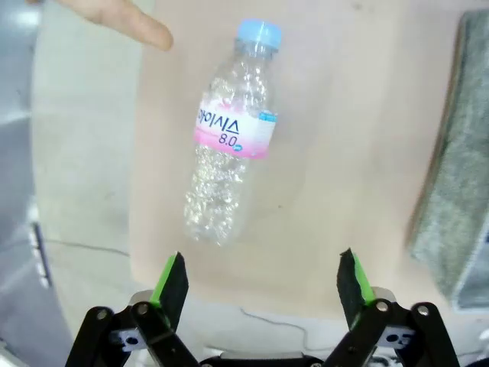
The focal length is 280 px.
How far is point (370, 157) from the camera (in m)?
0.223
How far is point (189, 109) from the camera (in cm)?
22.3
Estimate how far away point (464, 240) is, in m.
0.165
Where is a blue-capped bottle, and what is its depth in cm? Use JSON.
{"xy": [237, 118], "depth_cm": 17.2}
